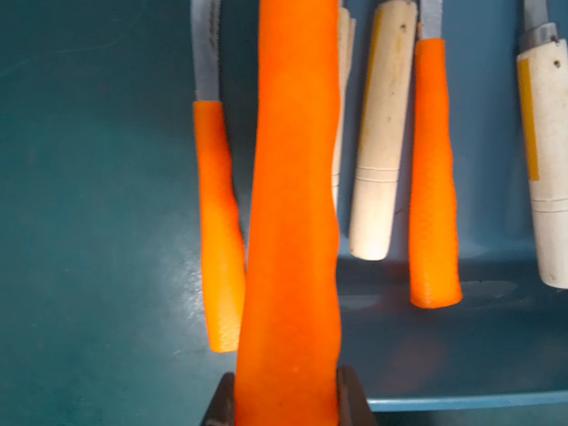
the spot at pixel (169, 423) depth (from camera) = 22.0cm
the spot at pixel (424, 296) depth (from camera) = 18.7cm
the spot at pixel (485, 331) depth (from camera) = 18.5cm
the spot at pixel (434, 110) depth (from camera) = 17.4cm
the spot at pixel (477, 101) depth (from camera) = 18.8cm
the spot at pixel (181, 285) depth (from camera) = 19.8cm
